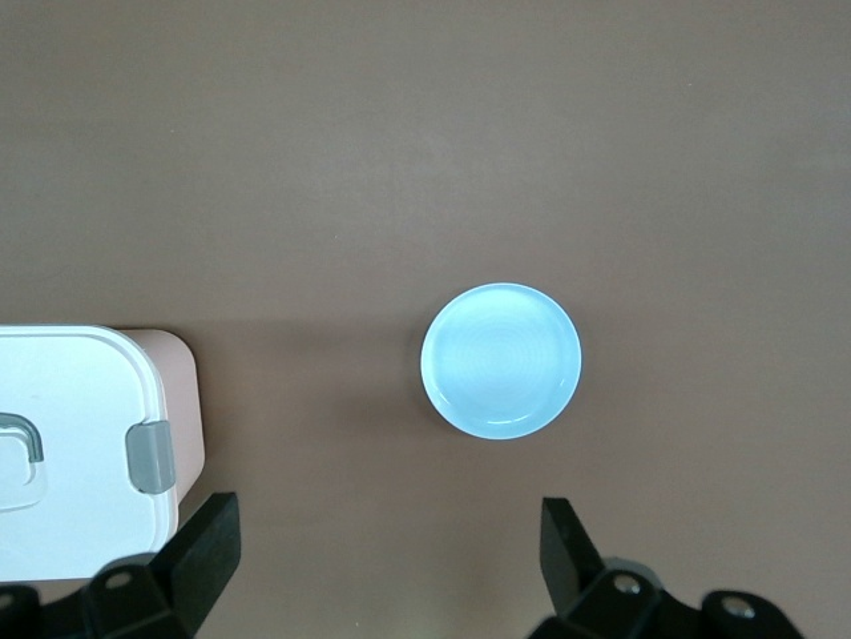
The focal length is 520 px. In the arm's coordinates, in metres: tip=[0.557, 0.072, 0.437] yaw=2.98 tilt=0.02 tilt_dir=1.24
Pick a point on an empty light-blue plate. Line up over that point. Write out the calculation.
Empty light-blue plate: at (500, 360)
Where the gripper would land: (416, 323)
Error right in the picture ≈ 0.097 m
Error up in the picture ≈ -0.044 m
Picture right, in the arm's axes = (cos(yaw), sin(yaw)) = (cos(2.98), sin(2.98)) = (-0.987, 0.161)
Picture up, in the arm's axes = (-sin(yaw), cos(yaw)) = (-0.161, -0.987)
Move = error right × picture right + error up × picture up = 0.097 × (-0.987, 0.161) + (-0.044) × (-0.161, -0.987) = (-0.089, 0.059) m
New position = tip + move = (0.557, 0.072) + (-0.089, 0.059) = (0.468, 0.131) m
Length of the move = √((-0.089)² + 0.059²) = 0.107 m
Lined up already (within 0.02 m)? 0.107 ≥ 0.02, so no
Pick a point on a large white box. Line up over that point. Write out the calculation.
Large white box: at (67, 439)
Where the gripper would land: (416, 323)
Error right in the picture ≈ -0.308 m
Error up in the picture ≈ -0.080 m
Picture right, in the arm's axes = (cos(yaw), sin(yaw)) = (cos(2.98), sin(2.98)) = (-0.987, 0.161)
Picture up, in the arm's axes = (-sin(yaw), cos(yaw)) = (-0.161, -0.987)
Move = error right × picture right + error up × picture up = -0.308 × (-0.987, 0.161) + (-0.080) × (-0.161, -0.987) = (0.317, 0.029) m
New position = tip + move = (0.557, 0.072) + (0.317, 0.029) = (0.874, 0.101) m
Length of the move = √(0.317² + 0.029²) = 0.318 m
Lined up already (within 0.02 m)? 0.318 ≥ 0.02, so no
